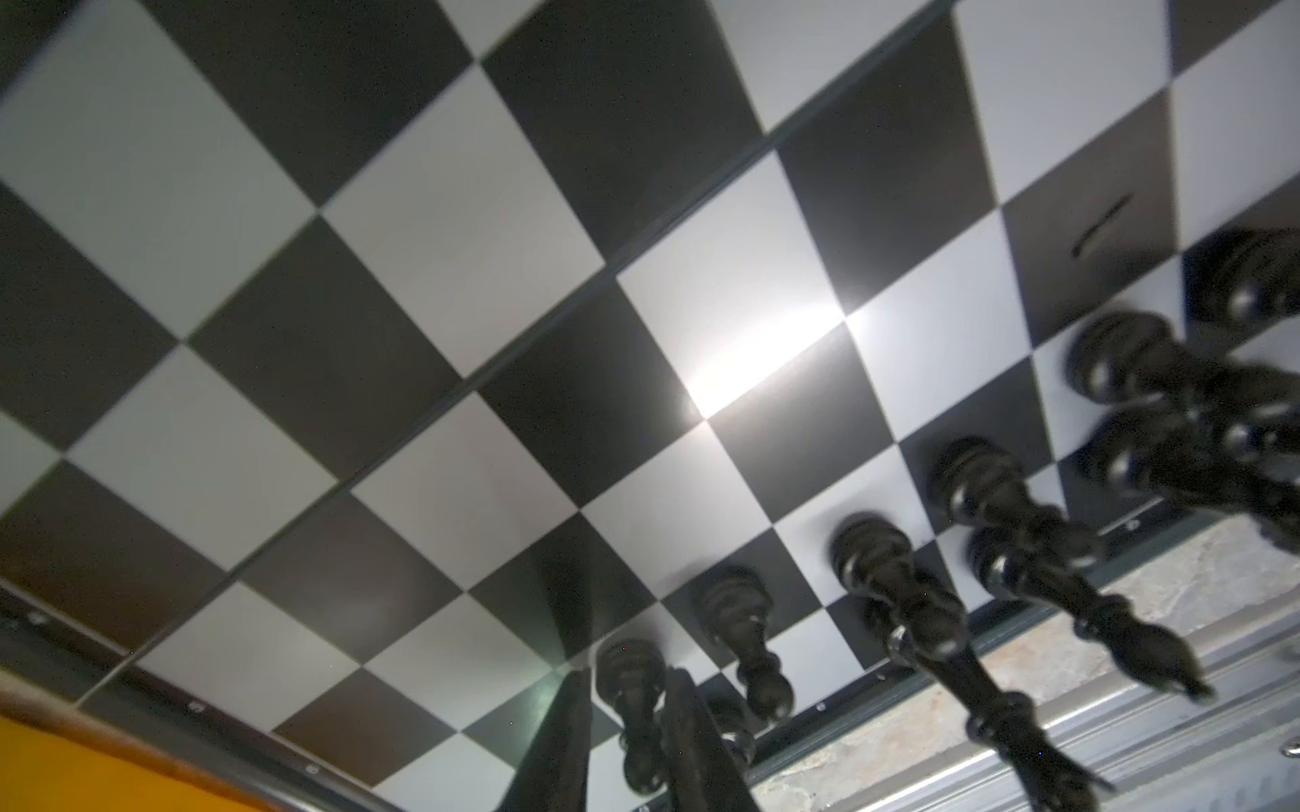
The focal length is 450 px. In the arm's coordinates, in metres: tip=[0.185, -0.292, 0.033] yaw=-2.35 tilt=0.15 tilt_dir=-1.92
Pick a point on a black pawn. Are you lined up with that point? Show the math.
Black pawn: at (630, 664)
Where the gripper would land: (623, 694)
Offset right in the picture ≈ 0.001 m
Offset up in the picture ≈ 0.004 m
Picture right, in the arm's axes = (cos(yaw), sin(yaw)) = (cos(-2.35), sin(-2.35)) = (-0.703, -0.711)
Picture up, in the arm's axes = (-sin(yaw), cos(yaw)) = (0.711, -0.703)
Move = offset right × picture right + offset up × picture up = 0.001 × (-0.703, -0.711) + 0.004 × (0.711, -0.703) = (0.002, -0.004) m
Goal = tip + move = (0.185, -0.292) + (0.002, -0.004) = (0.187, -0.296) m
Length of the move = √(0.002² + (-0.004)²) = 0.004 m
Lined up (within 0.02 m)? 0.004 < 0.02, so yes
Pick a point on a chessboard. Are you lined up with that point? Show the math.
Chessboard: at (494, 311)
Where the gripper would land: (623, 694)
Offset right in the picture ≈ -0.019 m
Offset up in the picture ≈ 0.073 m
Picture right, in the arm's axes = (cos(yaw), sin(yaw)) = (cos(-2.35), sin(-2.35)) = (-0.703, -0.711)
Picture up, in the arm's axes = (-sin(yaw), cos(yaw)) = (0.711, -0.703)
Move = offset right × picture right + offset up × picture up = -0.019 × (-0.703, -0.711) + 0.073 × (0.711, -0.703) = (0.065, -0.038) m
Goal = tip + move = (0.185, -0.292) + (0.065, -0.038) = (0.250, -0.330) m
Length of the move = √(0.065² + (-0.038)²) = 0.075 m
Lined up (within 0.02 m)? 0.075 ≥ 0.02, so no
